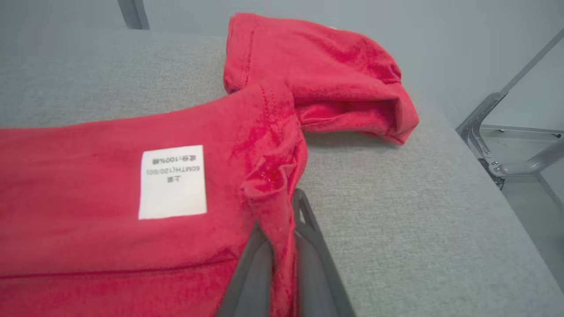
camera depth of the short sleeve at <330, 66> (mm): 170
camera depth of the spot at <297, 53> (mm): 169
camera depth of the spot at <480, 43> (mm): 505
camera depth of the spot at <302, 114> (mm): 150
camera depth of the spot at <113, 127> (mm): 123
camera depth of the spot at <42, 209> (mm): 96
